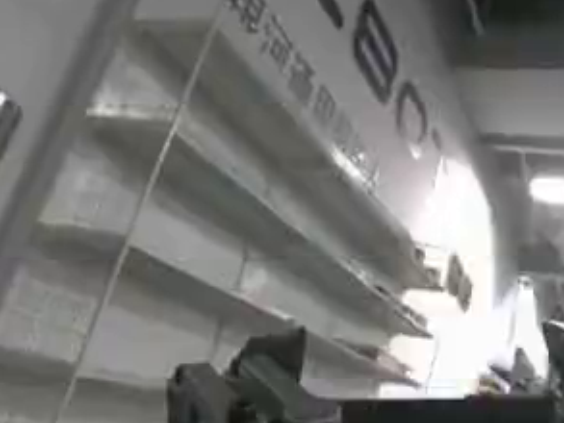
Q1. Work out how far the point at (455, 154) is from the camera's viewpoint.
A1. 5.7 metres.

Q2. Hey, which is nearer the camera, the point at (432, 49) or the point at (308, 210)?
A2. The point at (308, 210).

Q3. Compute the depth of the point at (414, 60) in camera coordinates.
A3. 4.5 metres.

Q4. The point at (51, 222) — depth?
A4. 1.8 metres.

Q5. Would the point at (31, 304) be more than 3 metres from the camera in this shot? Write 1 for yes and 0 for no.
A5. 0

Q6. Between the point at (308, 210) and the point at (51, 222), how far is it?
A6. 1.6 metres.

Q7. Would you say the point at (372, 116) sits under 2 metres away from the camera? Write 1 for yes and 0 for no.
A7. 0

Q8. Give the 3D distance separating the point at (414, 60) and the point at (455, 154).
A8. 1.5 metres.

